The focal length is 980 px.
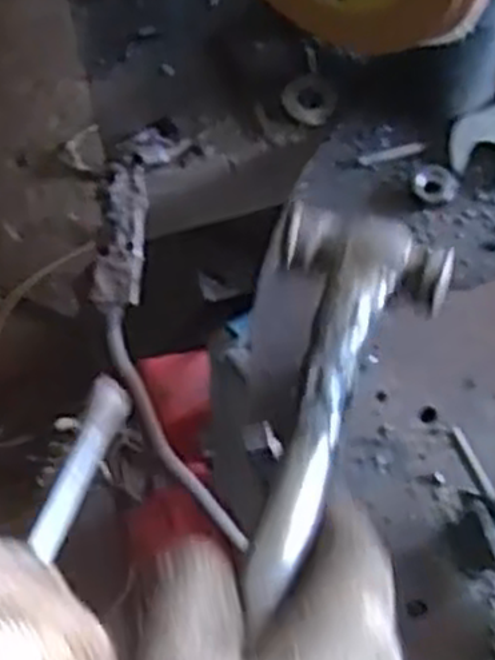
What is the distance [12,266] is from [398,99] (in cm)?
96.6

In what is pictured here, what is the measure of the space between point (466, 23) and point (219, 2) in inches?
7.50

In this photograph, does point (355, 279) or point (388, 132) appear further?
point (388, 132)

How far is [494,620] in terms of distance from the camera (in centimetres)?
36.5

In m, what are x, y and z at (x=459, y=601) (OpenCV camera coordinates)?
(0.082, 0.105, 0.369)

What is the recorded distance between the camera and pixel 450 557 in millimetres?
375

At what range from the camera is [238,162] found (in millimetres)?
493

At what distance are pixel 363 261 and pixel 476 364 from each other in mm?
89

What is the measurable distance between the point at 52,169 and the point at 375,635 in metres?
1.285

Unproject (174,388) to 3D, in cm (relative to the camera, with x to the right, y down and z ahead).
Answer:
(-7.1, 5.8, 96.4)

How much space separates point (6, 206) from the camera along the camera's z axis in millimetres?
1415

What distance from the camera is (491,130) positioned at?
46.5 cm

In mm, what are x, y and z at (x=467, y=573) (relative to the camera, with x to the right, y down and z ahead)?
(86, 95, 372)

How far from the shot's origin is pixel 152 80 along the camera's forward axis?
516 mm

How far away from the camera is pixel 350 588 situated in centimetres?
27.9

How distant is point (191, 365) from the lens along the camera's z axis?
967 mm

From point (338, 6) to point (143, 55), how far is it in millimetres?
156

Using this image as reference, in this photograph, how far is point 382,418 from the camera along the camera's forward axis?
1.321 feet

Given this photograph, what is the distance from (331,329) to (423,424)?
8.3 centimetres
